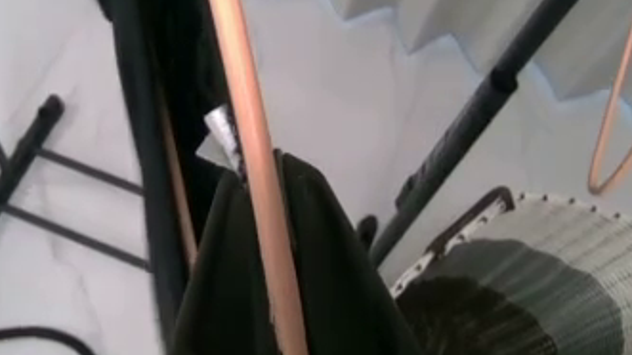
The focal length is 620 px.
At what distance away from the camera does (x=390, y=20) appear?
5.084ft

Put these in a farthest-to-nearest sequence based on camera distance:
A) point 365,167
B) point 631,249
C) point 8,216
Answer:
1. point 365,167
2. point 8,216
3. point 631,249

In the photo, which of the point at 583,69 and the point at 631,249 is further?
the point at 583,69

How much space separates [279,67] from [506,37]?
0.492 m

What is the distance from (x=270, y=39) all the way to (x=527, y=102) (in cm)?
60.9

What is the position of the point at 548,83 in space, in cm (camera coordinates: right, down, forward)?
(53.1, -22.0, 155.4)

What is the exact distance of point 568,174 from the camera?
145.3 centimetres

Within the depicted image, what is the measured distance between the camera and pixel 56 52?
4.469 ft

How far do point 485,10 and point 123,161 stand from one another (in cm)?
85.6

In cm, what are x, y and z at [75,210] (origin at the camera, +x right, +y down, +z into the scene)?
(-48.8, 6.7, 120.4)

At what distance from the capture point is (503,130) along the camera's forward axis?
58.17 inches

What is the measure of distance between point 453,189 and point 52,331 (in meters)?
0.866

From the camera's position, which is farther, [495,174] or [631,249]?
[495,174]

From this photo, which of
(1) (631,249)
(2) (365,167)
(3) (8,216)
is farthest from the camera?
(2) (365,167)

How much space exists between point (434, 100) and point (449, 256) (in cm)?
53.8

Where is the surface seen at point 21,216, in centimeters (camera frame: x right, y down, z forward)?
(-58.8, 7.8, 117.1)

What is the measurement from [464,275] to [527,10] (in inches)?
23.81

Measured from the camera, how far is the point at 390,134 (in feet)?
4.657

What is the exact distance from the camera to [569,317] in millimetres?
1076

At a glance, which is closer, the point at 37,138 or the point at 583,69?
the point at 37,138

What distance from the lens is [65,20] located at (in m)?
1.404

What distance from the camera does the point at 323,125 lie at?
139.9 centimetres

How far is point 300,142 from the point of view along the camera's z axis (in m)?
1.362
